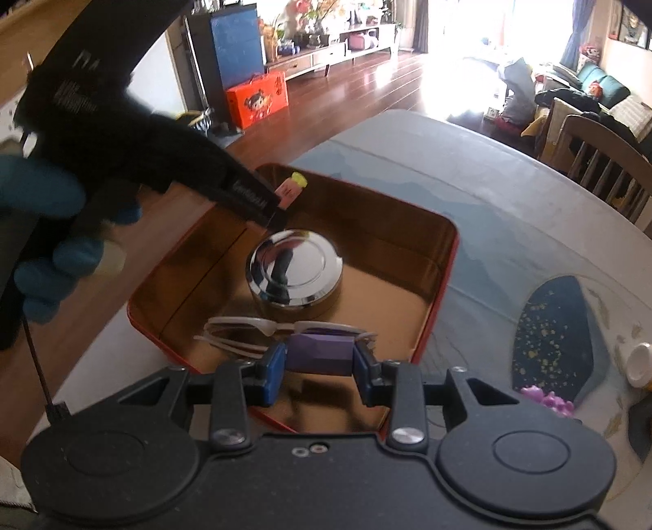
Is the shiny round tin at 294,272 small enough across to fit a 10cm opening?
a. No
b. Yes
b. Yes
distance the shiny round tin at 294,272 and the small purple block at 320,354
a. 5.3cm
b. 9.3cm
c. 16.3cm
b. 9.3cm
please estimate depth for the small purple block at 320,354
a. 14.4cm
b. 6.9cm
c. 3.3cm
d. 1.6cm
a. 14.4cm
